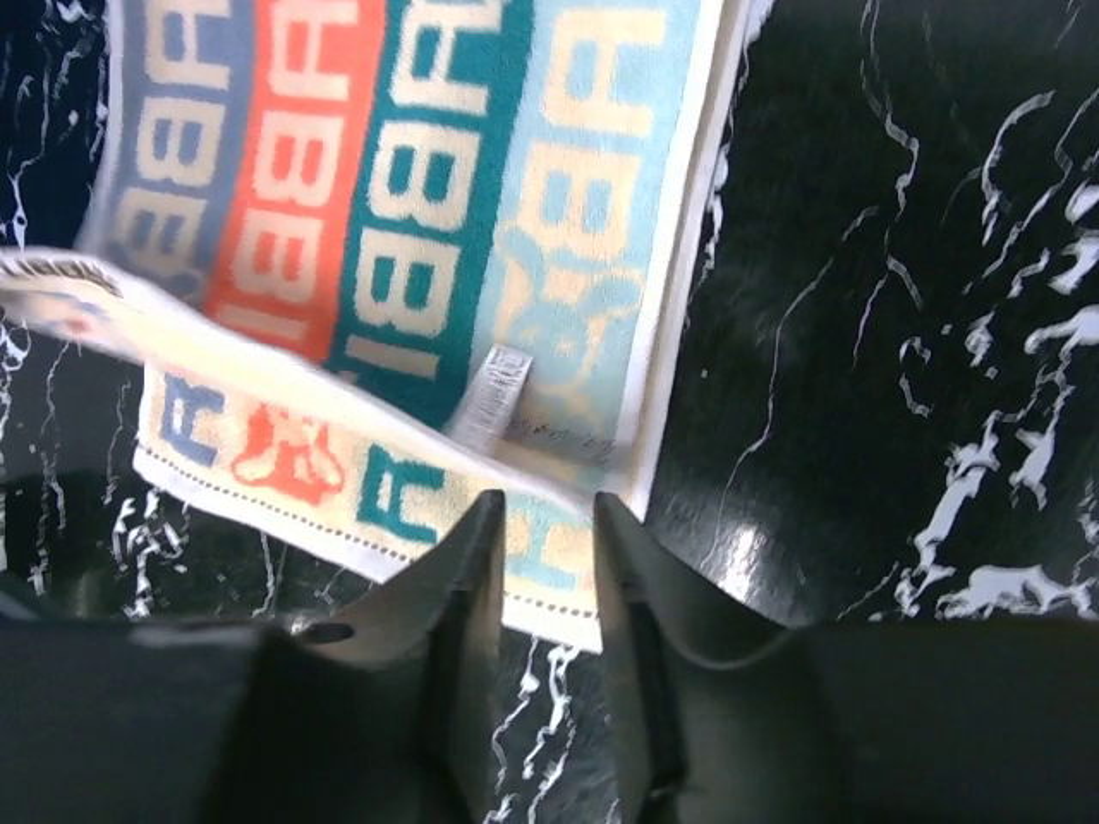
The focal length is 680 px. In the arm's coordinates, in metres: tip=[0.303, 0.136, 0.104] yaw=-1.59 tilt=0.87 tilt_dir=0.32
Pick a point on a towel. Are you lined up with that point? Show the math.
Towel: at (397, 206)
Where the gripper would land, going straight down: (650, 459)
Gap right in the picture: about -0.093 m
Gap up in the picture: about 0.093 m
Picture right, in the arm's axes = (cos(yaw), sin(yaw)) = (cos(-1.59), sin(-1.59)) = (-0.019, -1.000)
Picture up, in the arm's axes = (-sin(yaw), cos(yaw)) = (1.000, -0.019)
Move = gap right * picture right + gap up * picture up = -0.093 * (-0.019, -1.000) + 0.093 * (1.000, -0.019) = (0.095, 0.091) m
New position = tip + move = (0.303, 0.136) + (0.095, 0.091) = (0.398, 0.227) m
Length of the move = sqrt(0.095^2 + 0.091^2) = 0.132 m
Lined up (within 0.02 m)? 0.132 >= 0.02, so no
